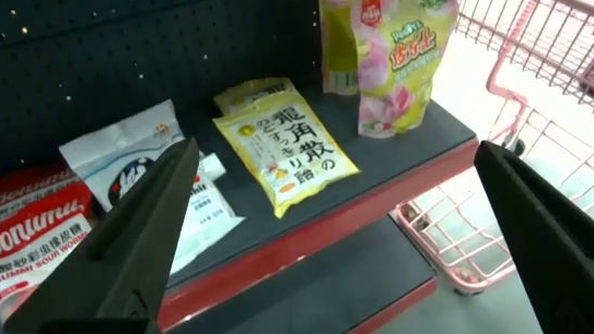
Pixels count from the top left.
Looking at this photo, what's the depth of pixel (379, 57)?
17.6 in

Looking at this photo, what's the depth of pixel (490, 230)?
39.2 in

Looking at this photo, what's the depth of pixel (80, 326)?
2.5 in

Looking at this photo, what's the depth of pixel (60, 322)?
2.6 in

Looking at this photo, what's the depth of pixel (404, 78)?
19.0 in

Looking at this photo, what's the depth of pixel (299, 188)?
17.9 in

